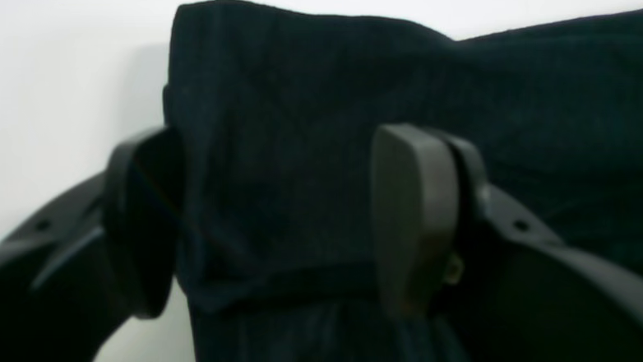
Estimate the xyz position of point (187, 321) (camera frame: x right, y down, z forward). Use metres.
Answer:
(-0.053, 0.055, 0.171)

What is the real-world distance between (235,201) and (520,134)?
0.364ft

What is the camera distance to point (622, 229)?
0.578 ft

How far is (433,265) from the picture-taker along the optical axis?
8.6cm

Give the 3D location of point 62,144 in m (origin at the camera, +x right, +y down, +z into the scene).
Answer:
(-0.111, -0.016, 0.183)

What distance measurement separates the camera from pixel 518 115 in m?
0.181

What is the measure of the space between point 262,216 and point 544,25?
0.136m

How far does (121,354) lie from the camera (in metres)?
0.170

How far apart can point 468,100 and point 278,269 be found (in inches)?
3.78

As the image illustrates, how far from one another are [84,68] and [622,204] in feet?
0.741

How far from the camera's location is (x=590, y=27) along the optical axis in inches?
7.30

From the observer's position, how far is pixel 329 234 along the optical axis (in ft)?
0.512

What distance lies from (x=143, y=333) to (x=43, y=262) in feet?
0.381

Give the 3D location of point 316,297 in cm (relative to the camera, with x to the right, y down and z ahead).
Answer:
(-0.2, 4.0, 15.4)

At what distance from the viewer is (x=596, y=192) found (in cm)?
17.7

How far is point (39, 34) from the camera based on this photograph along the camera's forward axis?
7.47 inches

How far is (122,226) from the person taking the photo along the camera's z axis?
7.7 cm

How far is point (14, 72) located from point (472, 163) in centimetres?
19.8
